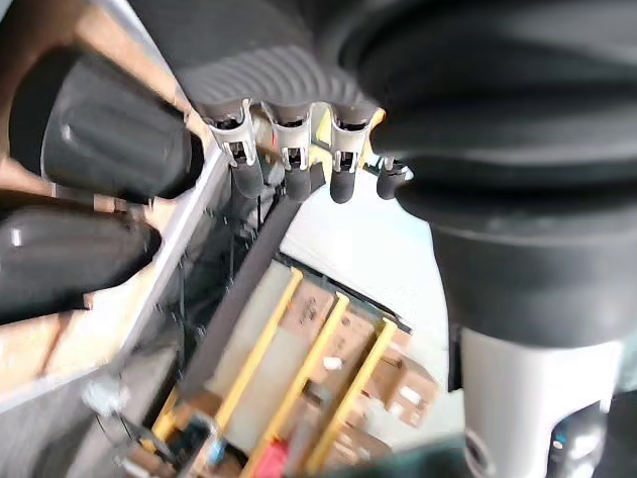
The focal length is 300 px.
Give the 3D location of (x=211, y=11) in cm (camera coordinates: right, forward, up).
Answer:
(-2.3, 6.7, 4.8)

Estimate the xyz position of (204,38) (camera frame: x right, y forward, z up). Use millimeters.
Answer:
(-27, 73, 47)

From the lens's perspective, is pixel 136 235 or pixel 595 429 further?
pixel 136 235

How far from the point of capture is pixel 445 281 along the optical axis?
73mm

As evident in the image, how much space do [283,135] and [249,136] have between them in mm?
16

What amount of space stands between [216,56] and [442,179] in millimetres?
64

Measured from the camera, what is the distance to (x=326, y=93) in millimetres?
85

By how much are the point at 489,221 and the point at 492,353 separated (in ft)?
0.101

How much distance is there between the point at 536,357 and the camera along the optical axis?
0.058 metres

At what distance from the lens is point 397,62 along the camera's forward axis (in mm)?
58

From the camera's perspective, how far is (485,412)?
69 mm

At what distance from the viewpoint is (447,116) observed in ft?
0.178

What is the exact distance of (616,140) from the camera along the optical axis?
0.145 ft

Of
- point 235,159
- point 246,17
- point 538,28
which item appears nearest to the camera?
point 538,28

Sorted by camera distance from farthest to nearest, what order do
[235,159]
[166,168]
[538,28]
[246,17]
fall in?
[166,168] > [235,159] > [246,17] > [538,28]

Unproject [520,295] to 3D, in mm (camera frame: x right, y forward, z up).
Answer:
(39, 57, -11)

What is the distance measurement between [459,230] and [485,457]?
6.1 cm

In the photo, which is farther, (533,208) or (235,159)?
(235,159)

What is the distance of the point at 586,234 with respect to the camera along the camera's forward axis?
1.91 inches

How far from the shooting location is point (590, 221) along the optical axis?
0.157 ft

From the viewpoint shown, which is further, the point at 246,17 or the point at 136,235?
the point at 136,235

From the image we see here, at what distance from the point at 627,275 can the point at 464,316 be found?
0.029 metres

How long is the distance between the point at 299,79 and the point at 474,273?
65 mm
